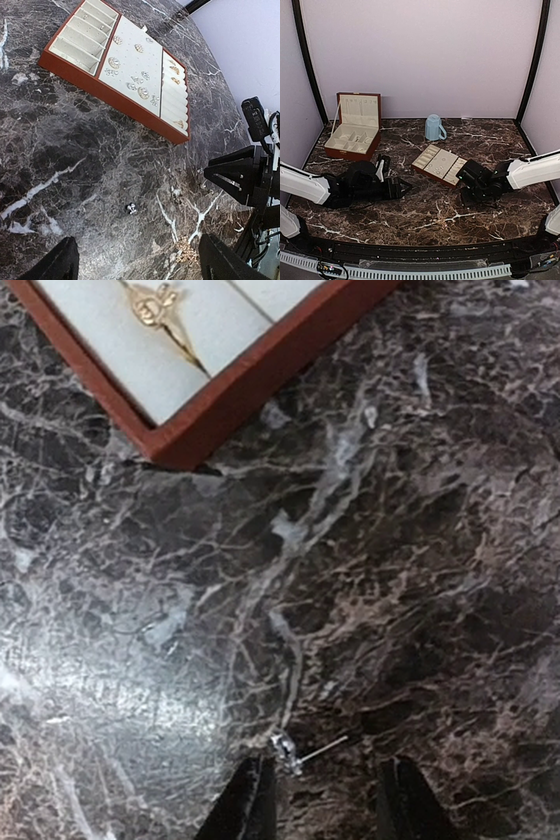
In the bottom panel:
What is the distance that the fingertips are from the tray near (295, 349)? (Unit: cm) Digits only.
8.0
